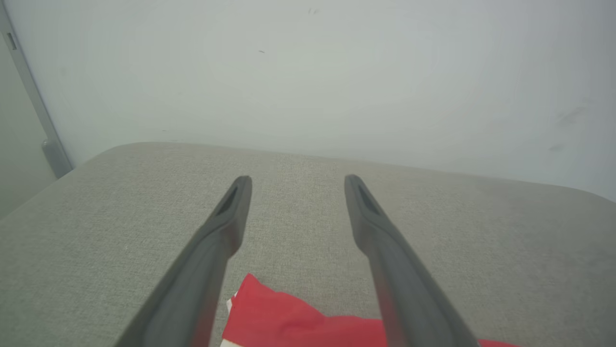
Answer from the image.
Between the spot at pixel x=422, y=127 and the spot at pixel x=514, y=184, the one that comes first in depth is the spot at pixel x=514, y=184.
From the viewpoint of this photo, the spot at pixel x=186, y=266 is 0.062 m away.
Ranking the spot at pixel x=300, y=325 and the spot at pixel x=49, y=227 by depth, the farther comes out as the spot at pixel x=49, y=227.
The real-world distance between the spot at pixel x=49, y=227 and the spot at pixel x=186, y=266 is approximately 0.347 m.
